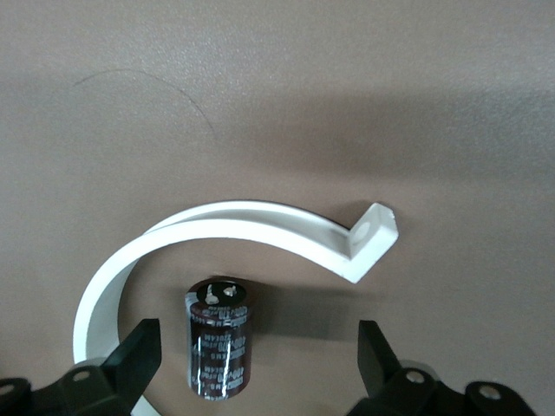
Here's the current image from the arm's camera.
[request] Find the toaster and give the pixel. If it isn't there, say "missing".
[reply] missing
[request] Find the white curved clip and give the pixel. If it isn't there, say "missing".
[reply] (259,230)
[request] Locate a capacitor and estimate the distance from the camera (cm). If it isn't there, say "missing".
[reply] (219,338), 13.6 centimetres
